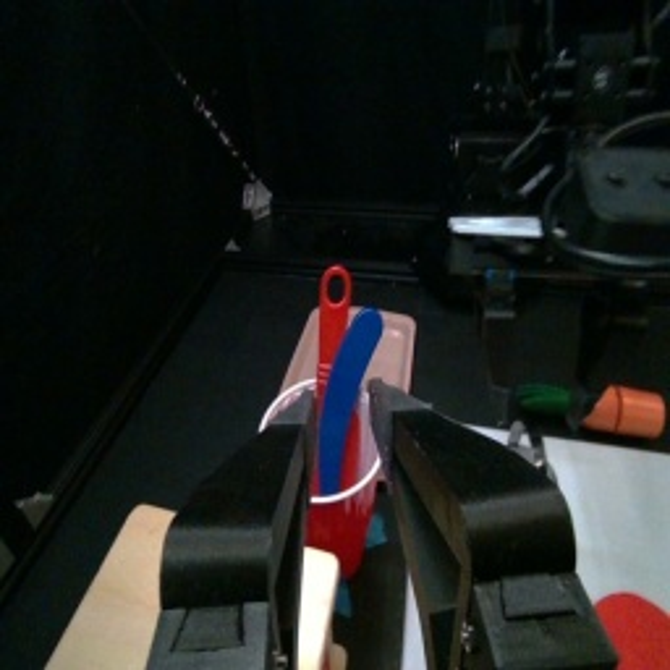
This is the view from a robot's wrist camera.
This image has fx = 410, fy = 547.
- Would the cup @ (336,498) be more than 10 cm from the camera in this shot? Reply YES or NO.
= YES.
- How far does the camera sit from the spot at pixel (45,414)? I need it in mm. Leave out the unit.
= 409
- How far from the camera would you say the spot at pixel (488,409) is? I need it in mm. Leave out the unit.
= 461
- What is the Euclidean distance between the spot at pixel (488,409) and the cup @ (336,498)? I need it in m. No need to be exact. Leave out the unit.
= 0.25
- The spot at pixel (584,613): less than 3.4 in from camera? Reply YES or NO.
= YES.
